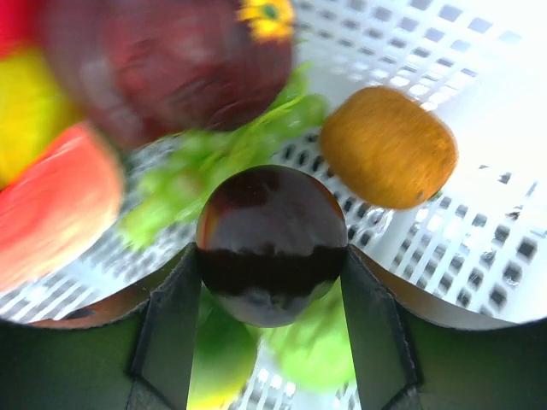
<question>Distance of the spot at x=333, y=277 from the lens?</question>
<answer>0.133 m</answer>
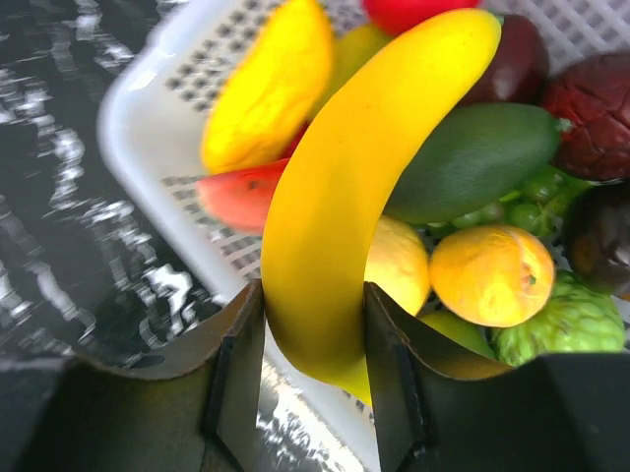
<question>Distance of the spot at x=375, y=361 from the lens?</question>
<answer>0.111 m</answer>
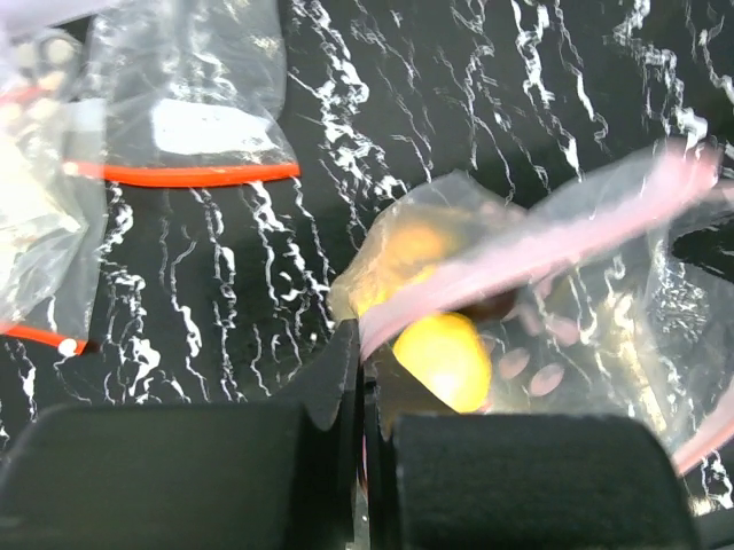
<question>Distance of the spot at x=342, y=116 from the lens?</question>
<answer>0.481 m</answer>
